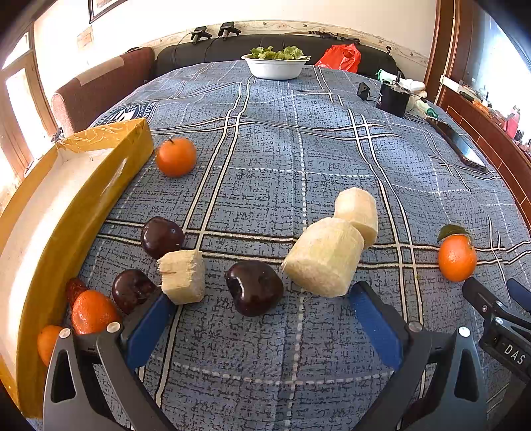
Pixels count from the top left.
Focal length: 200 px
Query: Putting the pale cane chunk located at (324, 262) and the small chunk located at (183, 277) in a lunchbox without changing their sideways order in the image, on which side does the small chunk located at (183, 277) end up: left or right?
Result: left
Query: Would moving the small chunk located at (183, 277) leftward in the camera view bring it horizontally closer to the pale cane chunk located at (324, 262)?
Result: no
